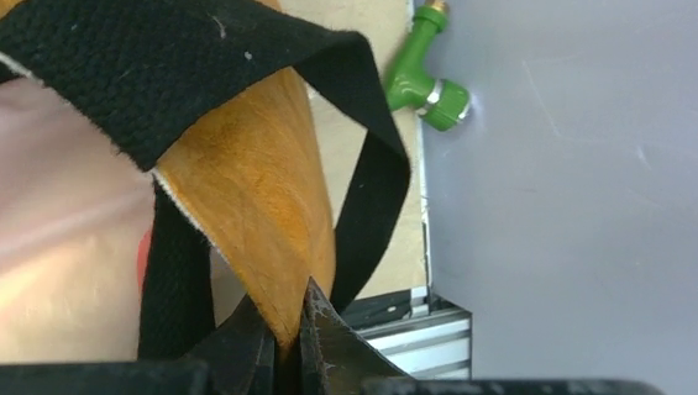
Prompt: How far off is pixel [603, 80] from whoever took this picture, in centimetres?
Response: Maybe 32.9 centimetres.

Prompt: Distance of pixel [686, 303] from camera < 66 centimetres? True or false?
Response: True.

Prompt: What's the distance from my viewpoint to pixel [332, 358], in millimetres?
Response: Depth: 86 millimetres.

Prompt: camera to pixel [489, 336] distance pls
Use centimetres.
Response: Its depth is about 47.9 centimetres.

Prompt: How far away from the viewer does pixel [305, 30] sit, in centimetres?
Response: 13.3 centimetres or so.

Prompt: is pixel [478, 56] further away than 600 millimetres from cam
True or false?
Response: False.

